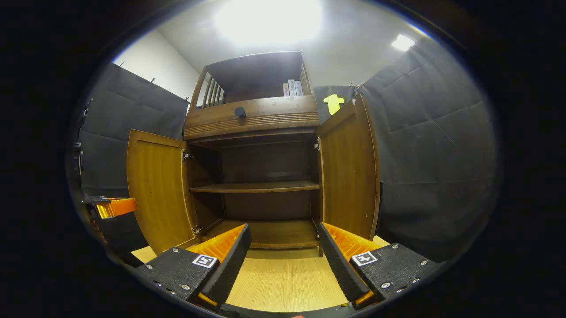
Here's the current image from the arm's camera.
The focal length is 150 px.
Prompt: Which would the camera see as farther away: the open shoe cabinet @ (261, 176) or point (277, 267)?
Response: The open shoe cabinet @ (261, 176)

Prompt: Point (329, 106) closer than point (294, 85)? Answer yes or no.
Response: No

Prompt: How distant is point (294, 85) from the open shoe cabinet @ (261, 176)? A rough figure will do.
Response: 634 mm

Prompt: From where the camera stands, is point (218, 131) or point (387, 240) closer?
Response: Point (218, 131)

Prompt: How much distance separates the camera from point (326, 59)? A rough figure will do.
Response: 1178 mm

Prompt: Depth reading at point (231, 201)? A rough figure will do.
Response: 763 mm

